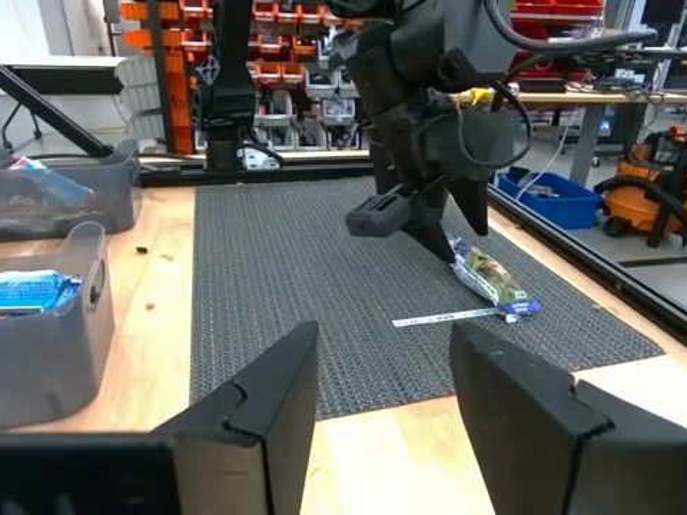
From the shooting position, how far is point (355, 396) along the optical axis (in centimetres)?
31.8

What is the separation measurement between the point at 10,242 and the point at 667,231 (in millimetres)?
3543

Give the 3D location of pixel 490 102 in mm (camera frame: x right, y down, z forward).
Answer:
(115, -121, 363)

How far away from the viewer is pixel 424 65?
32.8cm

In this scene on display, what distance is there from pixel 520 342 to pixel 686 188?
3249mm

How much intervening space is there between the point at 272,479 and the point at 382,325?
0.34 metres

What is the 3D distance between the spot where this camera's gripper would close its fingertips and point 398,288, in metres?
0.35

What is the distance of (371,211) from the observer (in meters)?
0.39

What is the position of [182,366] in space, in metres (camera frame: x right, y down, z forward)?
(-0.119, 0.081, 0.342)

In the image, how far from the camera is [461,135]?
34.8 centimetres

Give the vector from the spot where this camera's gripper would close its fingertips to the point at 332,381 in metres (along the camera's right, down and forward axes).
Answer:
(-0.018, 0.070, 0.224)

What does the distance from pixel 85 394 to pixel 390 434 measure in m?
0.20

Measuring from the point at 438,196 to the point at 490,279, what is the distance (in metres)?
0.10

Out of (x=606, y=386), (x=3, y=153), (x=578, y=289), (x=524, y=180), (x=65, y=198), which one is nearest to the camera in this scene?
(x=606, y=386)

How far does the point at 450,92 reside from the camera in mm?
340

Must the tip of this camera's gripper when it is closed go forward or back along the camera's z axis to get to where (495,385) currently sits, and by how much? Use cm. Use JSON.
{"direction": "back", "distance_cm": 2.7}

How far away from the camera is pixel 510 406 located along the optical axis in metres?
0.08

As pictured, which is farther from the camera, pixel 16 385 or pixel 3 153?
pixel 3 153

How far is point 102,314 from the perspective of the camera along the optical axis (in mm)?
342

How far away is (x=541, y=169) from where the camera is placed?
364.0 centimetres

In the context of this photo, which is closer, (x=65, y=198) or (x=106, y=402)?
(x=106, y=402)

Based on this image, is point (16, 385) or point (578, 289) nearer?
point (16, 385)

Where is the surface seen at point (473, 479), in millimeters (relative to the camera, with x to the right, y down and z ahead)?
(73, 126, 262)

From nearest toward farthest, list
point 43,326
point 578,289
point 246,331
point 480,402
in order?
point 480,402, point 43,326, point 246,331, point 578,289

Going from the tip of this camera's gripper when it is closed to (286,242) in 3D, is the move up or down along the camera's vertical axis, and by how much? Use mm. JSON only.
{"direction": "up", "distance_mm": 36}

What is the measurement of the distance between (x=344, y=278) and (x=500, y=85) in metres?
0.23

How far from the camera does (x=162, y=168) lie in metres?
0.73
